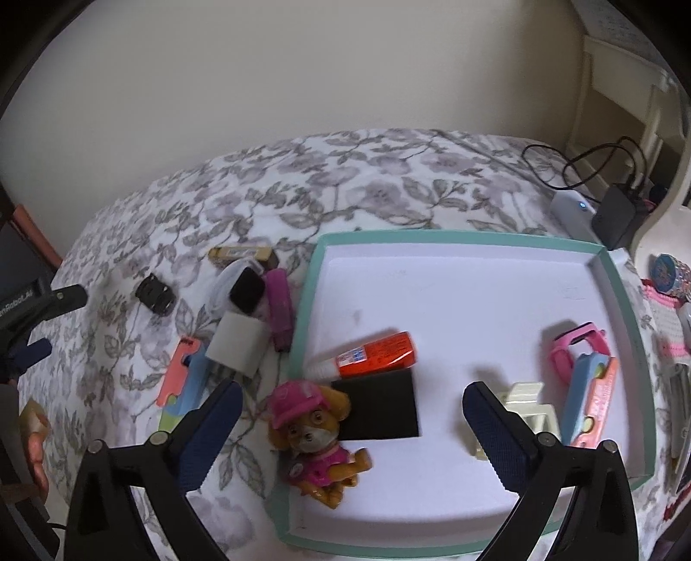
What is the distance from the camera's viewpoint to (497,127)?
372 millimetres

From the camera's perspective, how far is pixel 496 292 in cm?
20.2

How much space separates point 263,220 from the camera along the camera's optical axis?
291mm

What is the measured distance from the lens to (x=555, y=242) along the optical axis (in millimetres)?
192

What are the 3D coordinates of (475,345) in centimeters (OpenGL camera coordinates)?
(9.4, -3.0, -18.2)

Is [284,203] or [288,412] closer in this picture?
[288,412]

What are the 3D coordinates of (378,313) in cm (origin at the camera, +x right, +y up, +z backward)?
(2.2, -0.7, -20.8)

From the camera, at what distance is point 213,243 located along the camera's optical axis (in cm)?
28.9

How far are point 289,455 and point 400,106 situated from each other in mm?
523

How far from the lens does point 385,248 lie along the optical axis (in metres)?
0.227

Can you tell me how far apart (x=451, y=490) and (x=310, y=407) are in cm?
11.2

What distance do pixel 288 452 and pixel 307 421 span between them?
0.066 metres

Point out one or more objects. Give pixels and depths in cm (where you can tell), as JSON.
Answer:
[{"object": "blue-pink toy", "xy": [592, 401]}, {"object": "purple stick", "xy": [279, 307], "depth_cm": 21.8}, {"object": "white charger", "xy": [238, 345], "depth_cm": 18.6}, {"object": "white-strapped watch", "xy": [244, 289], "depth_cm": 21.8}, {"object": "pink watch", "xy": [575, 345], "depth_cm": 16.4}, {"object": "gold bar", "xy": [242, 255], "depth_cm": 24.2}]

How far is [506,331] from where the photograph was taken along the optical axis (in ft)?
0.601

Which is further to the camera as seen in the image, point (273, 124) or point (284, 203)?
point (273, 124)

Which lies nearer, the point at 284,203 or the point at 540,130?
the point at 284,203

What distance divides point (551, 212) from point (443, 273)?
0.191 metres

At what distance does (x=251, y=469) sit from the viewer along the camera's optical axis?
0.159m
